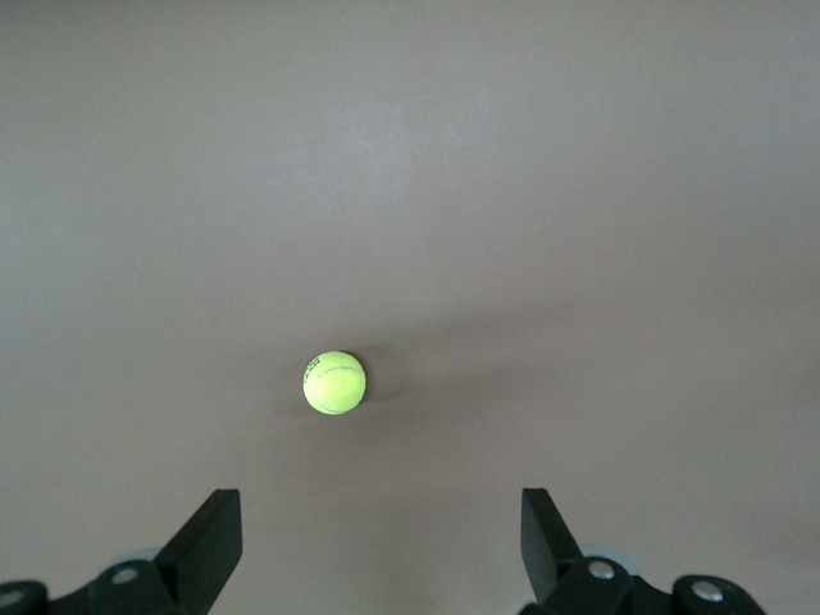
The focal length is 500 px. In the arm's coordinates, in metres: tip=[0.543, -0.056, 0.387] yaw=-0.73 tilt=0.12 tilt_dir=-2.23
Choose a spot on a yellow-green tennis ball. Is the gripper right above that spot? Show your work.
Yellow-green tennis ball: at (335, 381)
Going straight down, the gripper lands at: (401, 297)
Gap right in the picture ~ -0.067 m
Gap up in the picture ~ -0.072 m
Picture right, in the arm's axes = (cos(yaw), sin(yaw)) = (cos(-0.73), sin(-0.73)) = (0.745, -0.667)
Picture up, in the arm's axes = (-sin(yaw), cos(yaw)) = (0.667, 0.745)
Move = gap right * picture right + gap up * picture up = -0.067 * (0.745, -0.667) + (-0.072) * (0.667, 0.745) = (-0.098, -0.009) m
Goal = tip + move = (0.543, -0.056) + (-0.098, -0.009) = (0.445, -0.065) m
Distance to move = sqrt((-0.098)**2 + (-0.009)**2) = 0.098 m
Lined up (within 0.02 m)? 0.098 >= 0.02, so no
